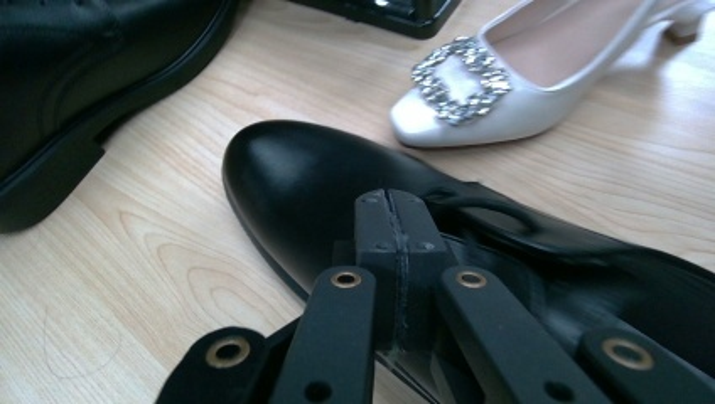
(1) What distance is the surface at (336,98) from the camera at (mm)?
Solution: Around 267 millimetres.
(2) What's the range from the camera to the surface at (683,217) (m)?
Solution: It's roughly 0.190 metres from the lens.
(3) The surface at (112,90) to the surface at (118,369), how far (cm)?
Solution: About 19.2 centimetres apart.
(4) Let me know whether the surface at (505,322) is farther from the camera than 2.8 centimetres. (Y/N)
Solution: Y
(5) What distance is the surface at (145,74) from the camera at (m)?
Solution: The depth is 0.277 metres.
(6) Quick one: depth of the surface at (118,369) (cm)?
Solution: Depth: 20.3 centimetres.
